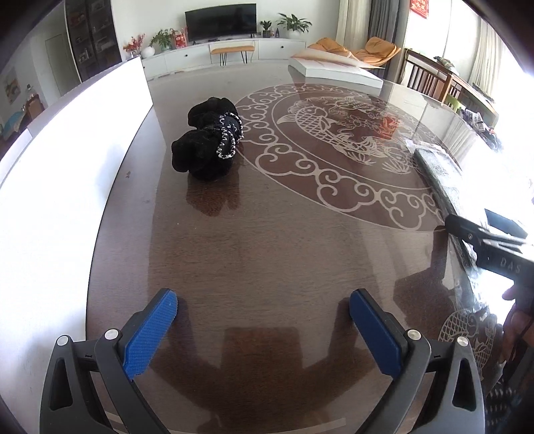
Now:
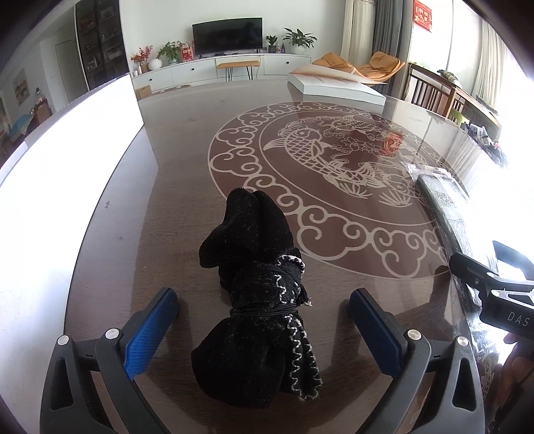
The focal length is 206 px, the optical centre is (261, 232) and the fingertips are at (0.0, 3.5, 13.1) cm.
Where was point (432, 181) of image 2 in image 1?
[428, 154]
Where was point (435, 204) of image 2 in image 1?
[431, 174]
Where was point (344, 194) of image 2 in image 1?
[352, 161]
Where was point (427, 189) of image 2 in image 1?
[423, 161]
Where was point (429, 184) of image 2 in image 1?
[425, 157]
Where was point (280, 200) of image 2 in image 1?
[299, 164]
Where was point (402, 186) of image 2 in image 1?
[401, 158]
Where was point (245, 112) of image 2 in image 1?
[254, 92]
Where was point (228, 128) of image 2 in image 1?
[240, 105]
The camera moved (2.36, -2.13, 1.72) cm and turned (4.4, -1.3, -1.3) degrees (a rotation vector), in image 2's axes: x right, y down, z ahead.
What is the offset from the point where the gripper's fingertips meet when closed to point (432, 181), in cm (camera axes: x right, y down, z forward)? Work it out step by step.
In image 1: (428, 154)
Lens distortion: too large to triangulate
Estimated depth ≈ 16.9 cm
Right of the camera ≈ 19.5 cm
Down from the camera ≈ -5.8 cm
From the fingertips = (right, down, depth) − fingertips = (19.5, -5.8, 16.9) − (0.0, 3.5, 13.1) = (19.5, -9.3, 3.8) cm
Between the fingers? no
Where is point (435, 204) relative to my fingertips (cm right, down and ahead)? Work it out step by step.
In image 1: (431, 174)
Lens distortion: too large to triangulate
Estimated depth ≈ 15.0 cm
Right of the camera ≈ 17.4 cm
Down from the camera ≈ -2.7 cm
From the fingertips = (right, down, depth) − fingertips = (17.4, -2.7, 15.0) − (0.0, 3.5, 13.1) = (17.4, -6.2, 1.9) cm
Between the fingers? no
